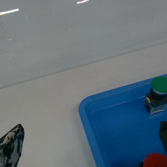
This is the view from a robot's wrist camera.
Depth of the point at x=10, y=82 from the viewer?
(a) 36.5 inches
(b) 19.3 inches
b
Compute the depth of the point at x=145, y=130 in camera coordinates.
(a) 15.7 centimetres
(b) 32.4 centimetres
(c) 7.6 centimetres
b
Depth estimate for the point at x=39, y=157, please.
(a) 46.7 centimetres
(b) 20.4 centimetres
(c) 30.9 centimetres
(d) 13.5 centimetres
c
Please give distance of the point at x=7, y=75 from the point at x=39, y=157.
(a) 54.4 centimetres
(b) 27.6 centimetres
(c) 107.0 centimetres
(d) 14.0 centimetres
b
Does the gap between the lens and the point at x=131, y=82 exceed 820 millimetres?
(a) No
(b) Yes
a
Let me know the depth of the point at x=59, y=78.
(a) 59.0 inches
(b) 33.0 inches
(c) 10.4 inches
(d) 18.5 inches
d
